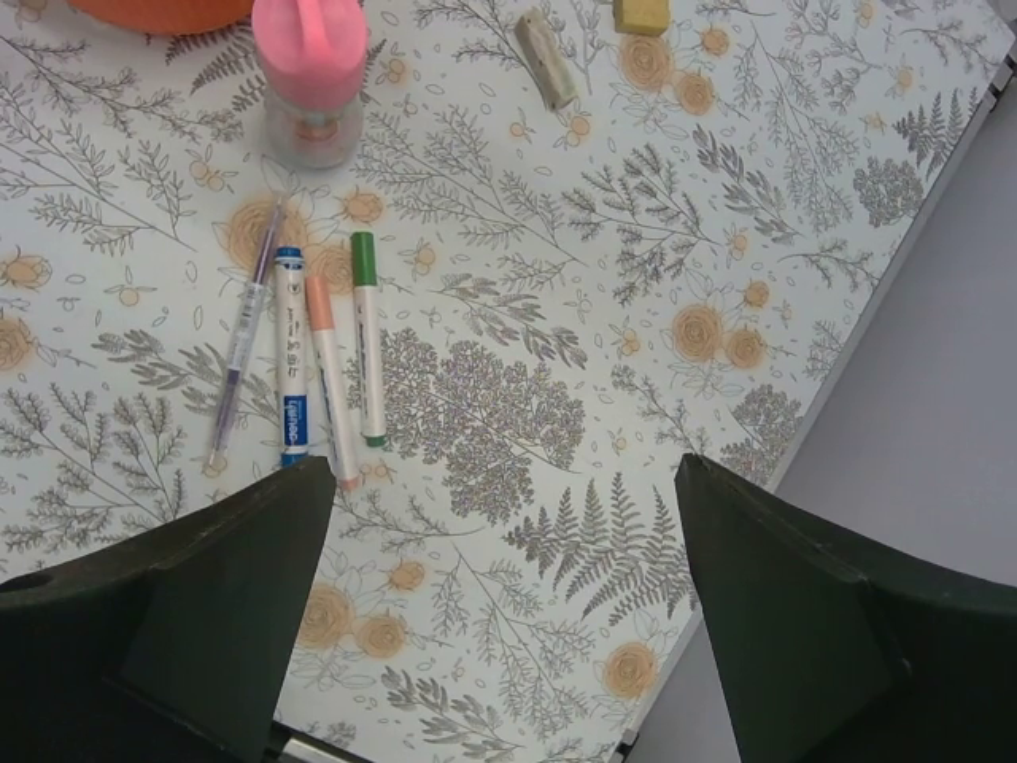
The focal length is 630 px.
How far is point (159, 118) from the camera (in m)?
0.33
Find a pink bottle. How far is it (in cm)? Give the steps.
Pixel: (312, 40)
Endpoints: (269, 84), (361, 84)
Size in the image = 361 - 269 = 92 px
Real size ~ 3.5 cm
Depth = focal length * real size / size in the image = 630 * 3.5 / 92 = 24.0 cm
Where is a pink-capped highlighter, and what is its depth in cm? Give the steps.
Pixel: (320, 301)
Endpoints: (316, 277), (349, 489)
Size in the image = sqrt((349 - 316)**2 + (489 - 277)**2) = 215 px
Real size ~ 12.1 cm
Depth = focal length * real size / size in the image = 630 * 12.1 / 215 = 35.5 cm
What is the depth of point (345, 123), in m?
0.30
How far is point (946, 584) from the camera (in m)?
0.07
